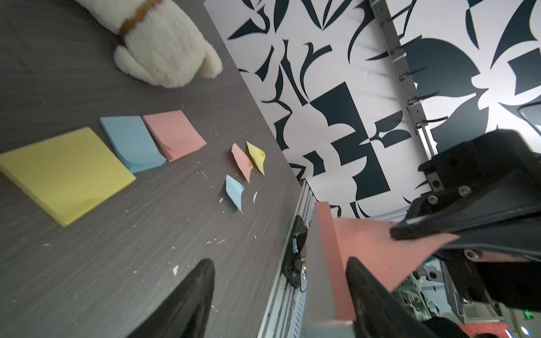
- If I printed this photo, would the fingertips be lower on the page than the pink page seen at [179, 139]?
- Yes.
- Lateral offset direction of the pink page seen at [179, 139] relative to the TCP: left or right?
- Left.
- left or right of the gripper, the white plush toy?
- Left.
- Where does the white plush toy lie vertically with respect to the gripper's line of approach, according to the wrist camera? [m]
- 0.099 m up.
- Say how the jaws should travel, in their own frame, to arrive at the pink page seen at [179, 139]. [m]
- 0.163 m left, then 0.023 m down, then 0.241 m forward.
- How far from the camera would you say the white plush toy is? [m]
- Approx. 0.286 m.
